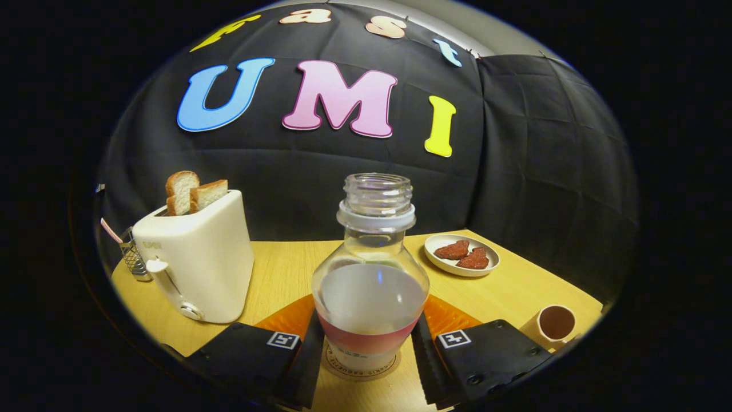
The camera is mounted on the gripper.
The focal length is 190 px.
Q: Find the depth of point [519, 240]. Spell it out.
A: Seventy-six centimetres
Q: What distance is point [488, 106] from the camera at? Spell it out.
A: Seventy-six centimetres
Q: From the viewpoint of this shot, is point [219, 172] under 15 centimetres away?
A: No
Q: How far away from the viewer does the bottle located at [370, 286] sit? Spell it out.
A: Eight centimetres
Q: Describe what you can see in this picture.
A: A gripper's two jaws are around a clear, open bottle on a wooden table. A white toaster with bread sticking out is on the left, while a plate of reddish-brown food and a cup are on the right. Behind the table, colorful letters spelling "Fast UMI" hang on a black cloth backdrop.
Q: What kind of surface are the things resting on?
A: A light wooden tabletop
